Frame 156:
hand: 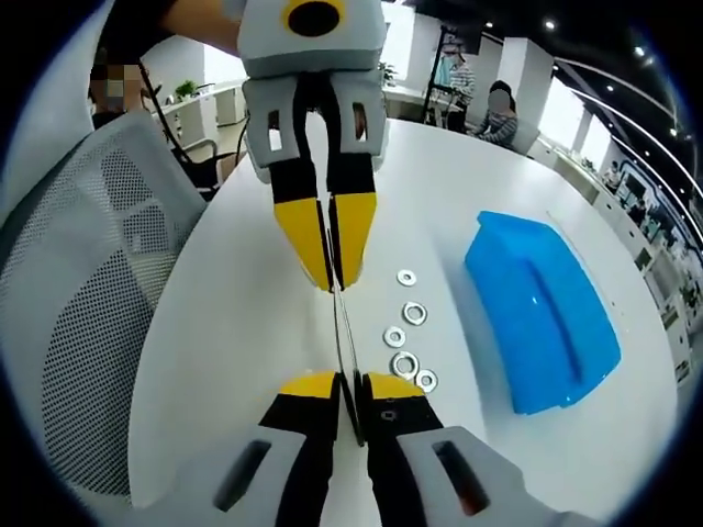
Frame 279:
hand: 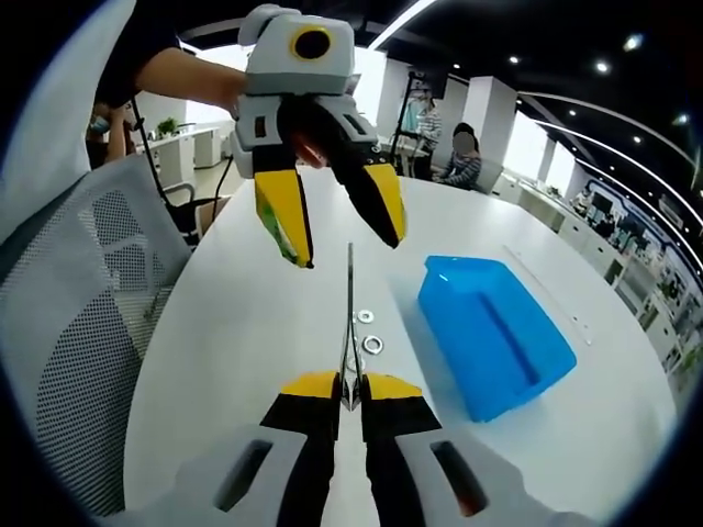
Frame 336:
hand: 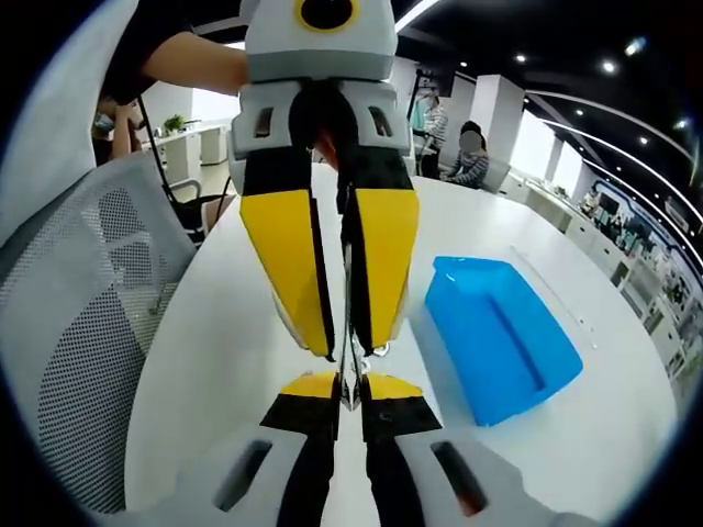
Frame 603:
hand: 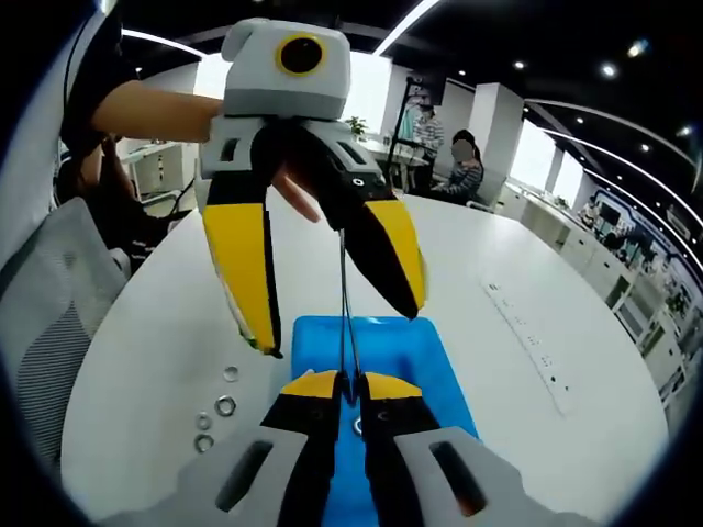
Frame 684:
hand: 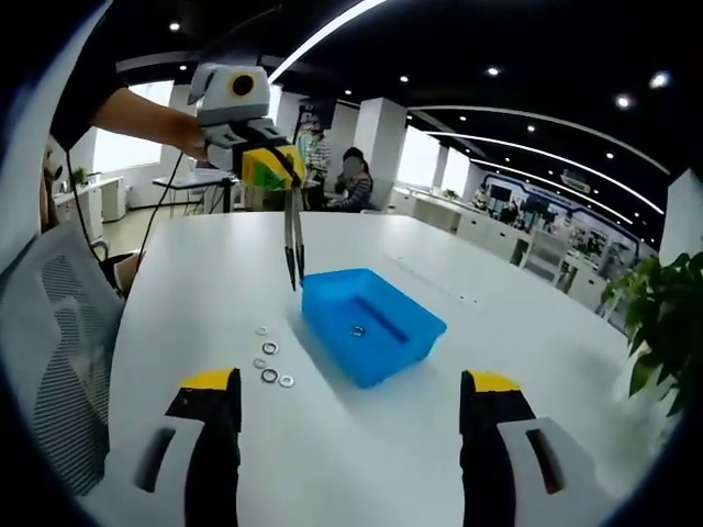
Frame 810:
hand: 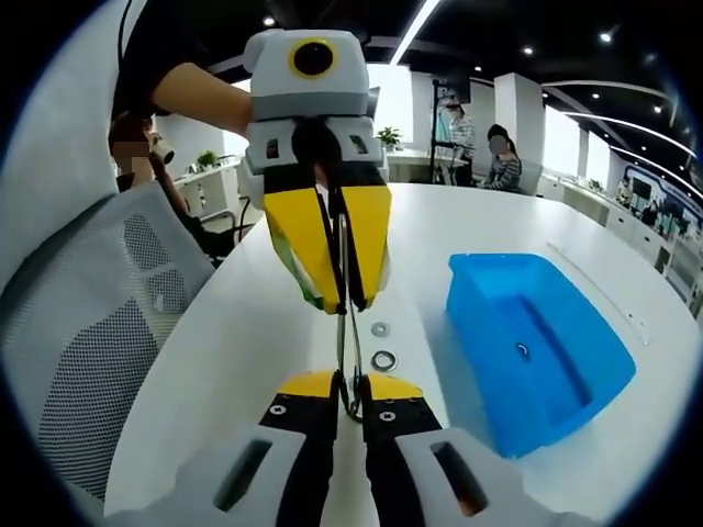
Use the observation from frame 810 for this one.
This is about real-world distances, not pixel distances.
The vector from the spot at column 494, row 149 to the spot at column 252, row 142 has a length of 2.262 m.
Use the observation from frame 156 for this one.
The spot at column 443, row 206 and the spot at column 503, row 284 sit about 0.153 m from each other.
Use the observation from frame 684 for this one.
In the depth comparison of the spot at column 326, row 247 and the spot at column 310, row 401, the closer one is the spot at column 310, row 401.
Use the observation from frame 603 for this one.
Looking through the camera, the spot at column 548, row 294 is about 0.378 m away.
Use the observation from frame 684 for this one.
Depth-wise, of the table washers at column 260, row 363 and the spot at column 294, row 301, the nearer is the table washers at column 260, row 363.
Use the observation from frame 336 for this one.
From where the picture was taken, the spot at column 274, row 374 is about 0.155 m away.
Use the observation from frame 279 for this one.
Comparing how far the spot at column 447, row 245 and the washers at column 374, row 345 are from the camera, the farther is the spot at column 447, row 245.
